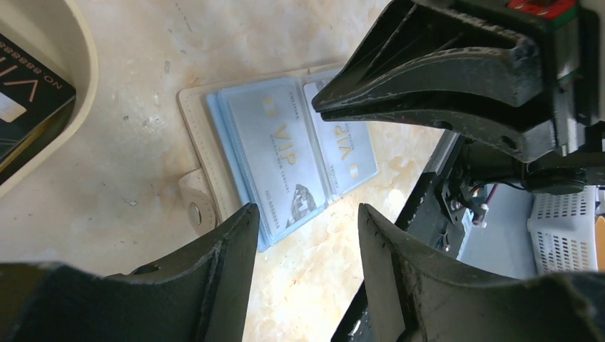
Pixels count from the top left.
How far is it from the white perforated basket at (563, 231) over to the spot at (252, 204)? ~0.703 m
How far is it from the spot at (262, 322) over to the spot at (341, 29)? ~0.233 m
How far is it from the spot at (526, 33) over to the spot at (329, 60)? ~0.164 m
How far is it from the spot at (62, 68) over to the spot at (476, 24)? ~0.162 m
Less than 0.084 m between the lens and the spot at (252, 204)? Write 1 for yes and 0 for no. 0
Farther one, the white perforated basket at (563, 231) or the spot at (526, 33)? The white perforated basket at (563, 231)
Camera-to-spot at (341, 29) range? ~0.259 m
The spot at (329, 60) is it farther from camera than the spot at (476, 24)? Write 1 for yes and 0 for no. 1
